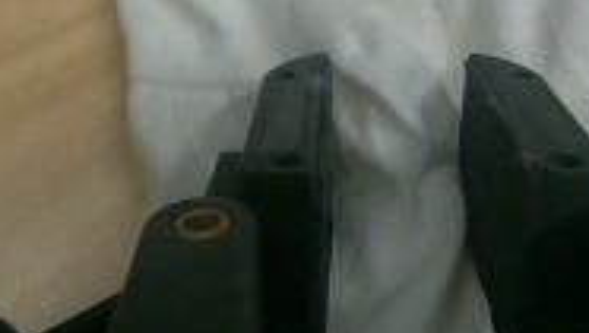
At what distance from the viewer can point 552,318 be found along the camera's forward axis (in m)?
0.08

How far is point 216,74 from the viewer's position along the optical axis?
102 mm

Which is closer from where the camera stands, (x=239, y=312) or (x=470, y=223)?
(x=239, y=312)

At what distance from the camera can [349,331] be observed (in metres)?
0.09

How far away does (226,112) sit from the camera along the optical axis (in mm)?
100

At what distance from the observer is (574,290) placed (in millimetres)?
76

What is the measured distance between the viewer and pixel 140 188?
0.346 feet

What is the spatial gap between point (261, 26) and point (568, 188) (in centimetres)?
5.5

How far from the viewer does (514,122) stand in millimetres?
80

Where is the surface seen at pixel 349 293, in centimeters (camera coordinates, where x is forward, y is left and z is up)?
(9.2, -0.7, -1.6)

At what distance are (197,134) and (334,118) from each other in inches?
0.78

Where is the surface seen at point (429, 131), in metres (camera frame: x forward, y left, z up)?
(0.098, -0.020, 0.005)

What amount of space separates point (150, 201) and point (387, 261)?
3.7 centimetres

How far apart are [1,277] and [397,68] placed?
0.219 ft

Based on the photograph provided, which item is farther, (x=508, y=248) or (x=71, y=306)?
(x=71, y=306)

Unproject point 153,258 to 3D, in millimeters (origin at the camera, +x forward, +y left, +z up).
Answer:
(67, 13, -9)

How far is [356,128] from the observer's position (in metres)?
0.10

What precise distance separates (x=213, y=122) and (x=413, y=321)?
0.04m

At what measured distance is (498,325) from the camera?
0.273ft
